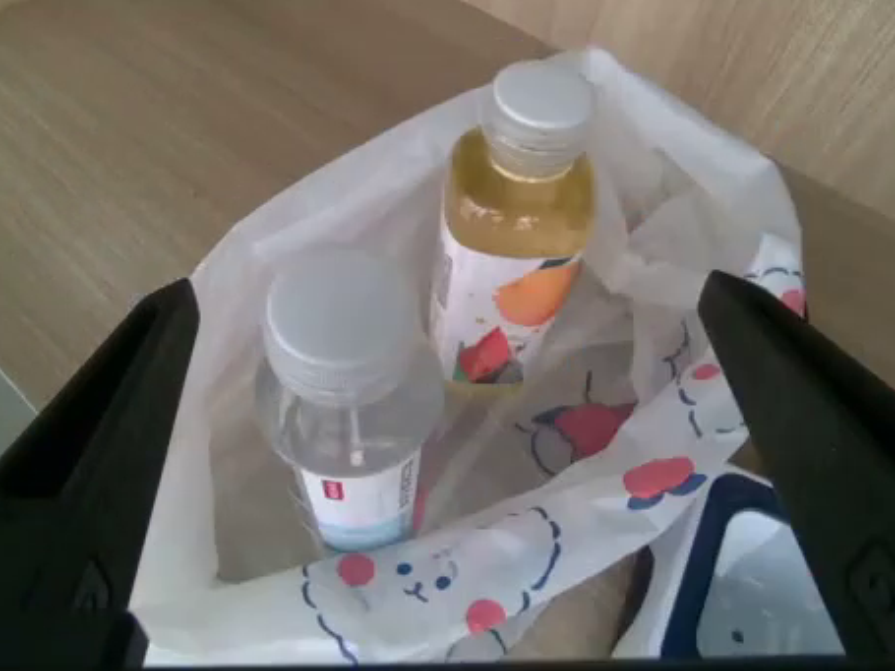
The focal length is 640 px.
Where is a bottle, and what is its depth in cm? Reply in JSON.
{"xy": [518, 205], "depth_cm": 24.5}
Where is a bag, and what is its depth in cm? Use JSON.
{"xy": [543, 502], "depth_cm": 23.3}
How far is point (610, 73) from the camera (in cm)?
33.1
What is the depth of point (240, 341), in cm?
29.0
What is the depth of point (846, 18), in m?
0.388
